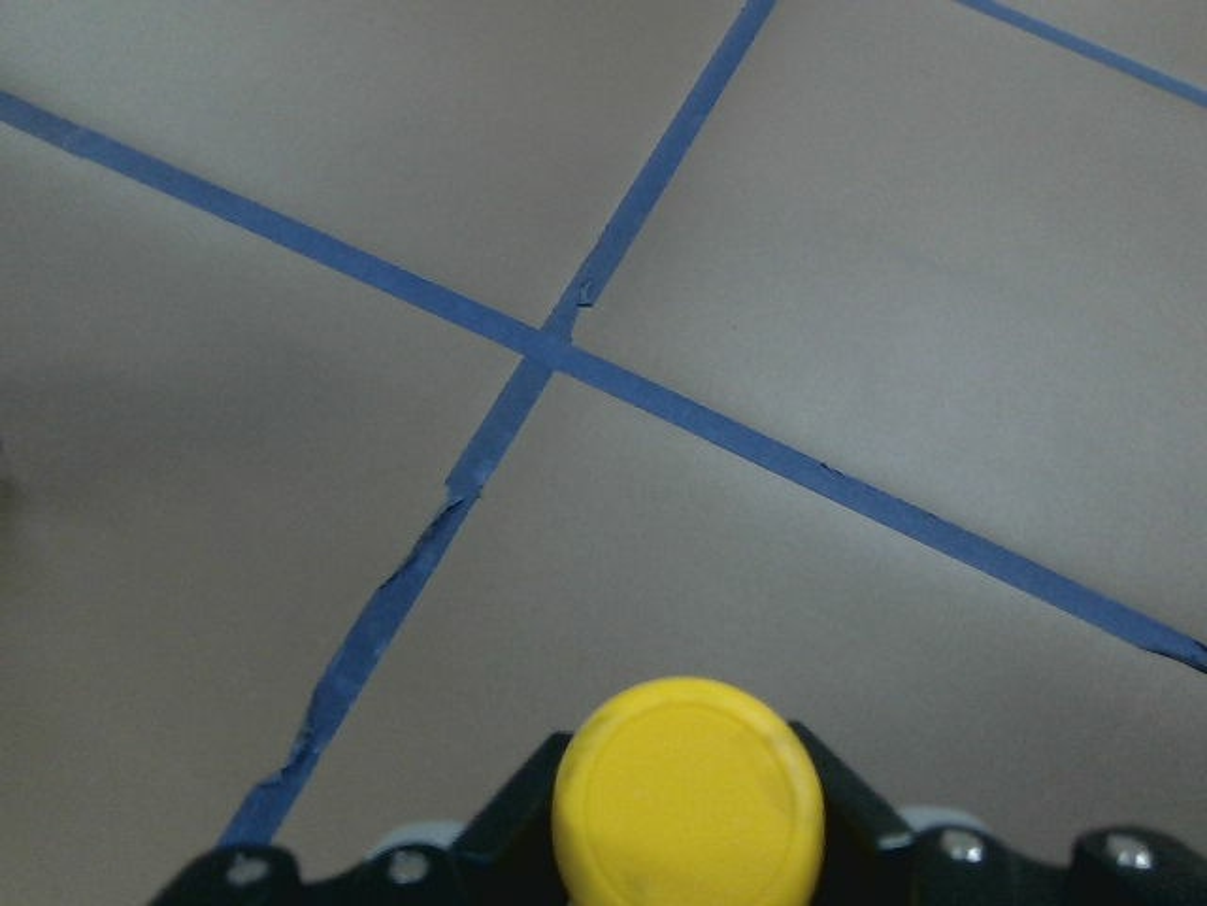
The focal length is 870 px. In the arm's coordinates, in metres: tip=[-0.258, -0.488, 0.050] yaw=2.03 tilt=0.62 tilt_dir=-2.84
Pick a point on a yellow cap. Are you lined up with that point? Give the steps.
Yellow cap: at (689, 791)
Spot straight below the gripper: (673, 775)
Gap right in the picture ~ -0.006 m
Gap up in the picture ~ -0.009 m
Picture right, in the arm's axes = (cos(yaw), sin(yaw)) = (cos(2.03), sin(2.03)) = (-0.443, 0.896)
Picture up, in the arm's axes = (-sin(yaw), cos(yaw)) = (-0.896, -0.443)
Move = gap right * picture right + gap up * picture up = -0.006 * (-0.443, 0.896) + (-0.009) * (-0.896, -0.443) = (0.011, -0.001) m
Target = tip + move = (-0.258, -0.488) + (0.011, -0.001) = (-0.247, -0.489) m
Length of the move = sqrt(0.011**2 + (-0.001)**2) = 0.011 m
Lined up (within 0.02 m)? 0.011 < 0.02, so yes
